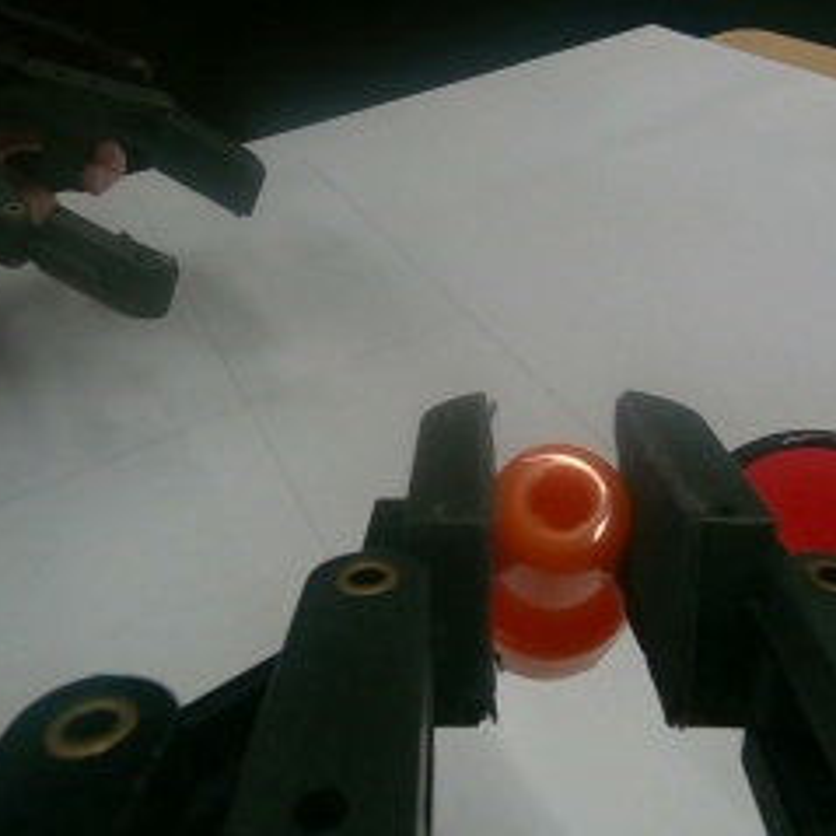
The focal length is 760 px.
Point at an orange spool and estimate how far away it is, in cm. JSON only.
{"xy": [564, 512], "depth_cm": 9.3}
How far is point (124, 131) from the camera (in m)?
0.277
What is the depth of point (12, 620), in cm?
21.4
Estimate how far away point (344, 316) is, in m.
0.312
